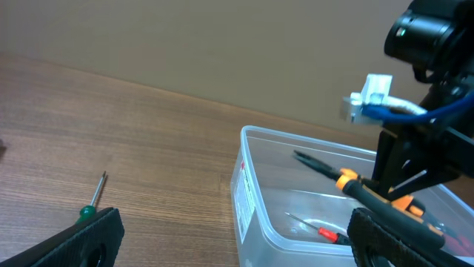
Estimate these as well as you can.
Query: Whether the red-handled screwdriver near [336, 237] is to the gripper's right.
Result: yes
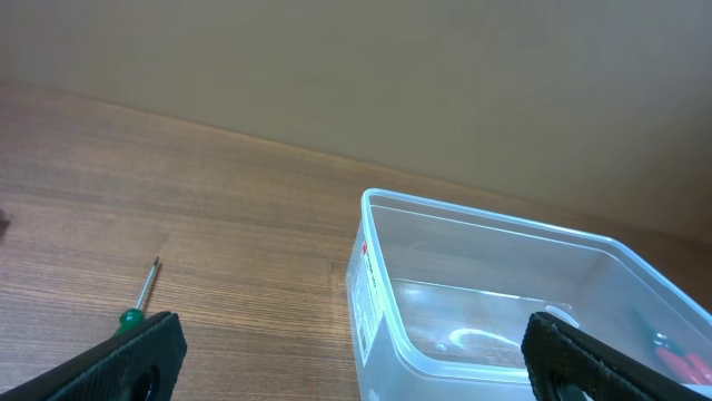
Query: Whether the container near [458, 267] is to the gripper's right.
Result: yes
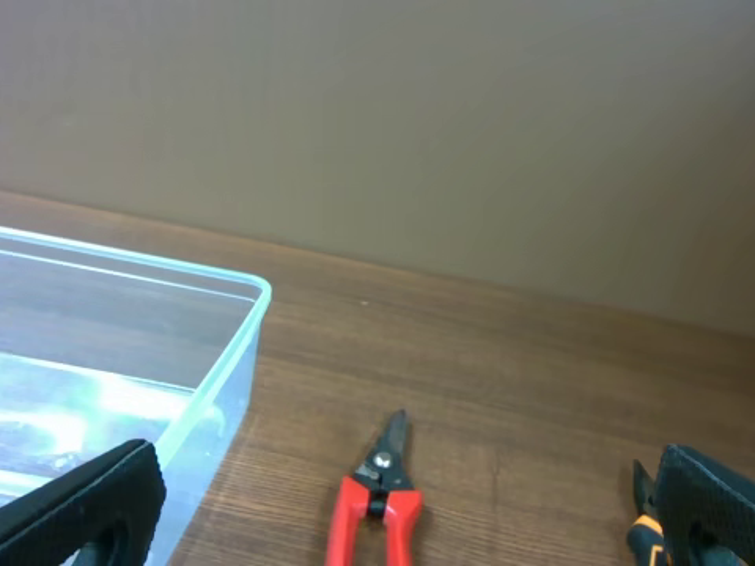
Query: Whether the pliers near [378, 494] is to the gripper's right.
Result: no
